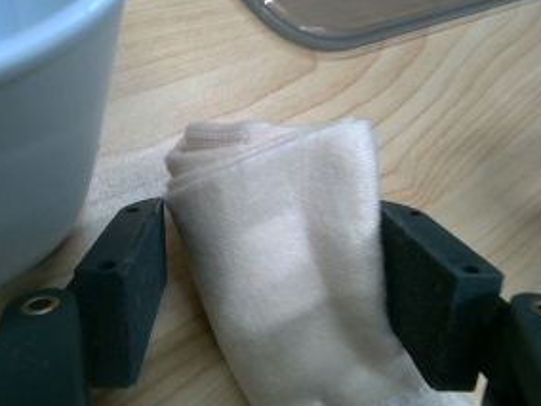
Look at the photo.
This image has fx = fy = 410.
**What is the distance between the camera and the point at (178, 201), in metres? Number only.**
0.083

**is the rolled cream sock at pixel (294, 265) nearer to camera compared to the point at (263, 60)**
yes

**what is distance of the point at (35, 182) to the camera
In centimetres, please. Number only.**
5.8

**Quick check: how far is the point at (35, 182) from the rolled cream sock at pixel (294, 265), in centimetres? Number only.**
4.9

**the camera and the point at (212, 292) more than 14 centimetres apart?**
no

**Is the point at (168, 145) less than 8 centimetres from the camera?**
no

